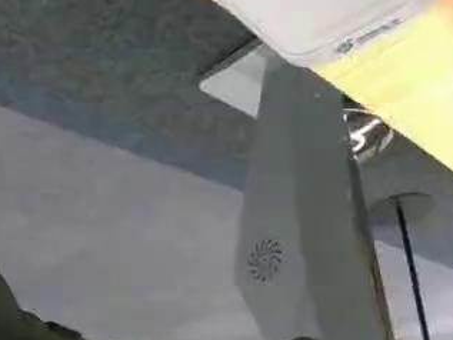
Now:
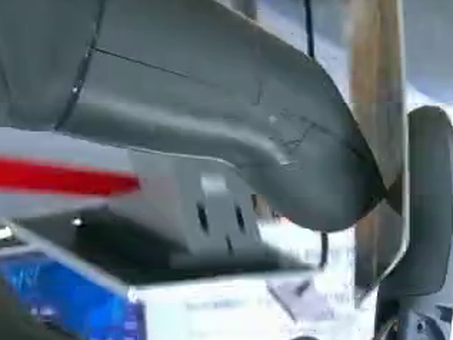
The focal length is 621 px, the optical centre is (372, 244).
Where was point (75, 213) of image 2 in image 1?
out of view
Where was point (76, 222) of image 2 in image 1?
out of view
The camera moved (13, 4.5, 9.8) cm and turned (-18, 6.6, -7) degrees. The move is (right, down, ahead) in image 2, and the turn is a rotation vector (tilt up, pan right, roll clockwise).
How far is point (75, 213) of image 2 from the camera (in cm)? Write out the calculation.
In image 1: out of view, so can't triangulate
Depth by eye ≈ 112.4 cm
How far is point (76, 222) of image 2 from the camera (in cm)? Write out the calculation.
In image 1: out of view, so can't triangulate
Depth by eye ≈ 112.2 cm
